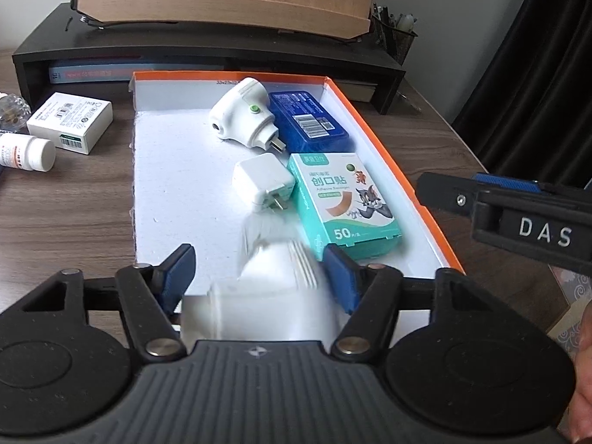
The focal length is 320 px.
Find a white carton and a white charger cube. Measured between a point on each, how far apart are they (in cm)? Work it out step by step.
White carton: pixel (71, 121), depth: about 27.2 cm
White charger cube: pixel (264, 184), depth: about 25.7 cm
Difference in the image plane: about 19.5 cm
Depth difference = 27.2 - 25.7 = 1.5 cm
Straight-line distance = sqrt(difference in the image plane^2 + depth difference^2) = sqrt(19.5^2 + 1.5^2) = 19.6 cm
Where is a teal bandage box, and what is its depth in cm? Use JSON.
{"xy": [344, 210], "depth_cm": 24.8}
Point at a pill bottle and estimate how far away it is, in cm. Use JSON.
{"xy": [25, 151], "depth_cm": 23.2}
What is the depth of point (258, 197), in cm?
25.5
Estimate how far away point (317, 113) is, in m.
0.338
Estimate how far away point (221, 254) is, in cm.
23.6
